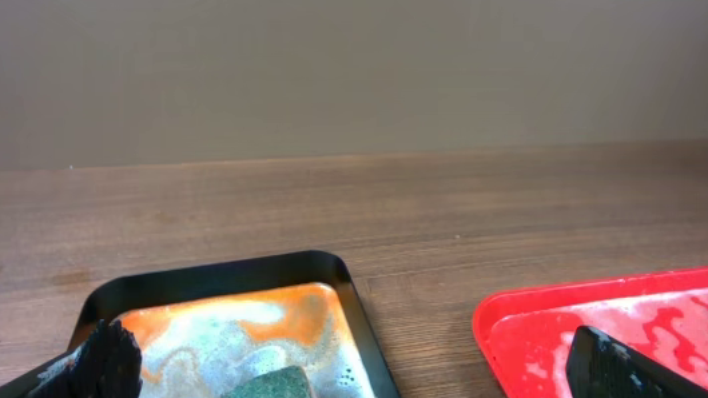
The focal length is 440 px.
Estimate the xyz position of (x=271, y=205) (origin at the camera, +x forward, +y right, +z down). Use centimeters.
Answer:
(49.9, -9.4, 0.7)

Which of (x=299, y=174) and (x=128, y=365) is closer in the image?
(x=128, y=365)

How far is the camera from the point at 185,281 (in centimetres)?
33.1

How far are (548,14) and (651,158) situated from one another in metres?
0.27

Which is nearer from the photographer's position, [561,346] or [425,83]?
[561,346]

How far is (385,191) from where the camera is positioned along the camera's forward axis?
20.90 inches

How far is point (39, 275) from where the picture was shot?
37.8cm

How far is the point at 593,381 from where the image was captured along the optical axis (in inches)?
3.37

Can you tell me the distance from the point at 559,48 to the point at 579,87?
74mm

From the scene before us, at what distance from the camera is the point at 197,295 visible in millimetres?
335

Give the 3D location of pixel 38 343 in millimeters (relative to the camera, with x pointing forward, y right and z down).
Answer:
(313, -230, 106)

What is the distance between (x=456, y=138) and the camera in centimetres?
65.1

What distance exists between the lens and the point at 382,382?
0.26 m

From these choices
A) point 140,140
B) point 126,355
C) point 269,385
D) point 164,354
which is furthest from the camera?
point 140,140

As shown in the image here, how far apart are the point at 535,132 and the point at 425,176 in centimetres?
22.4

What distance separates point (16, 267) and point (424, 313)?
365 mm

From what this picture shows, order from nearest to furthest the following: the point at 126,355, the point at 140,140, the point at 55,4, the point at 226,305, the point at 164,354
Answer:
1. the point at 126,355
2. the point at 164,354
3. the point at 226,305
4. the point at 55,4
5. the point at 140,140

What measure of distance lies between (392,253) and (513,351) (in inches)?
5.79

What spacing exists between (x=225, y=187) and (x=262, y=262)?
0.22m

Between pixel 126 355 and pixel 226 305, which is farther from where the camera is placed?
pixel 226 305

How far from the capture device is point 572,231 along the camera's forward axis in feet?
1.52

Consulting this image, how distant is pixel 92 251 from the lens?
41.1 cm

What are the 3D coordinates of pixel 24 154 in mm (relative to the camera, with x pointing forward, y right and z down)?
(554, -426, -58)
